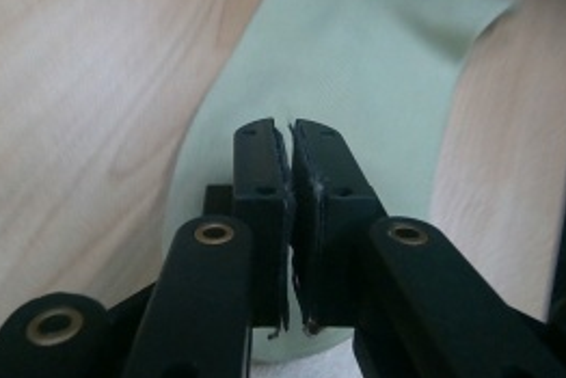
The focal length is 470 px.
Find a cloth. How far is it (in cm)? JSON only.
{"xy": [379, 9], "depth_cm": 18.2}
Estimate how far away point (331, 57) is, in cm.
16.5
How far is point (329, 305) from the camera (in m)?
0.079
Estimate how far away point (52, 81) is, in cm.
13.9
